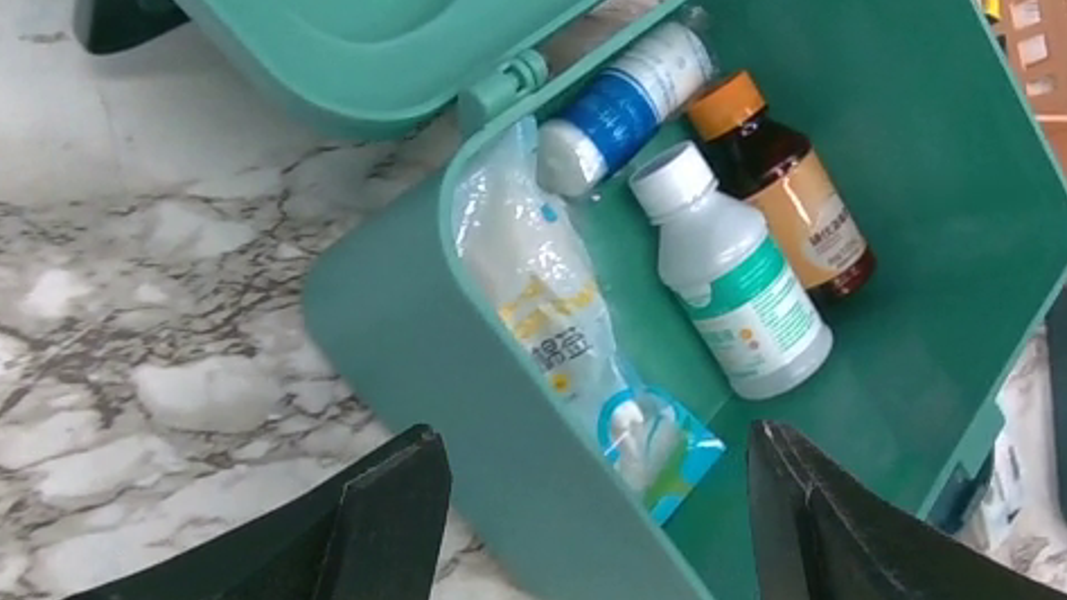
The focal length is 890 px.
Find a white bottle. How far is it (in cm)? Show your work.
Pixel: (722, 262)
Edge pixels: (655, 160), (799, 381)
Span in pixels = √((799 − 655)² + (381 − 160)²) = 264 px
Actual span ≈ 10.0 cm
Distance from the camera = focal length × actual span / span in pixels = 890 × 10.0 / 264 = 33.7 cm
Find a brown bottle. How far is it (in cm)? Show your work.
Pixel: (768, 163)
Edge pixels: (707, 93), (863, 284)
Span in pixels = √((863 − 707)² + (284 − 93)²) = 247 px
Actual span ≈ 9.9 cm
Distance from the camera = focal length × actual span / span in pixels = 890 × 9.9 / 247 = 35.7 cm
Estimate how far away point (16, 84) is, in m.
0.238
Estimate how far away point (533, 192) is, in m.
0.288
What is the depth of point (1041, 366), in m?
0.522
